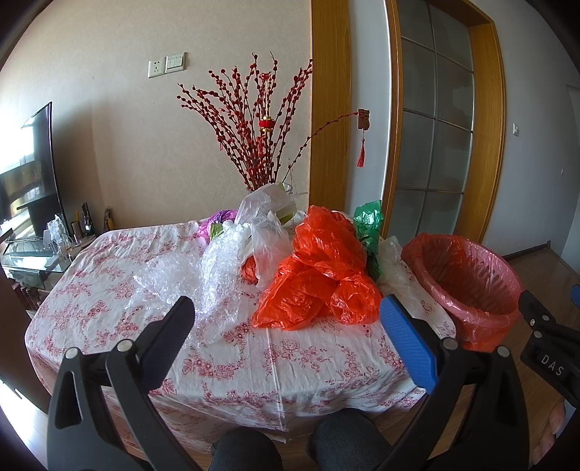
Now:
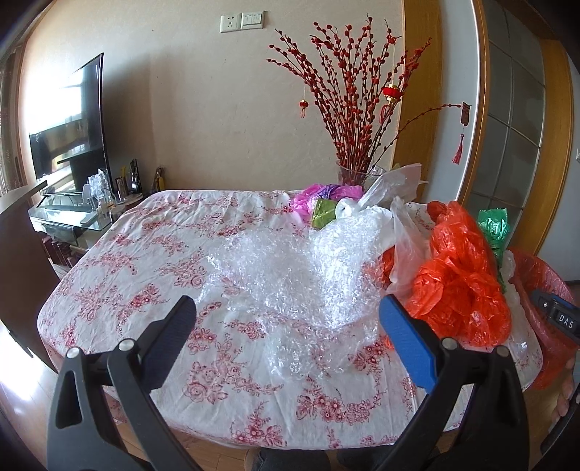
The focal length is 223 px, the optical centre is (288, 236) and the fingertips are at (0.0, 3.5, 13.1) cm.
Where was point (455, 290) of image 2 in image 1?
[307, 277]
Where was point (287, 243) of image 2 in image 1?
[187, 261]
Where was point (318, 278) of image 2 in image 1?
[203, 281]
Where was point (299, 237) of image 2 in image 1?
[198, 255]
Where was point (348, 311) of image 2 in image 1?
[218, 302]
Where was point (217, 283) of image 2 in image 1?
[140, 293]
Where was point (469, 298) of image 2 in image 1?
[332, 283]
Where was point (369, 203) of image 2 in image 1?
[242, 221]
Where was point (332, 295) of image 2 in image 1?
[208, 292]
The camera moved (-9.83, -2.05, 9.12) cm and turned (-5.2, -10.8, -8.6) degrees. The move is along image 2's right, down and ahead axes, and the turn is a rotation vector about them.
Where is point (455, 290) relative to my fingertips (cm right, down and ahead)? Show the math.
Match in image 1: (307, 277)
Lens distortion: too large to triangulate
Depth by eye ≈ 16.9 cm
Right of the camera ≈ 16.4 cm
Down from the camera ≈ 5.3 cm
From the fingertips = (right, down, depth) - fingertips = (16.4, 5.3, 16.9) - (0.0, 3.5, 13.1) = (16.4, 1.8, 3.8) cm
Would the fingertips close on that exact spot? no
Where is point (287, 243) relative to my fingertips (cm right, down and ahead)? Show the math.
Match in image 1: (187, 261)
Lens distortion: too large to triangulate
Depth by eye ≈ 28.7 cm
Right of the camera = (x - centre x) * depth / focal length = (287 - 288) * 28.7 / 223 = -0.1 cm
Down from the camera = (y - centre y) * depth / focal length = (243 - 236) * 28.7 / 223 = 0.9 cm
From the fingertips = (right, down, depth) - fingertips = (-0.1, 0.9, 28.7) - (0.0, 3.5, 13.1) = (-0.1, -2.6, 15.6) cm
Would the fingertips close on that exact spot? no
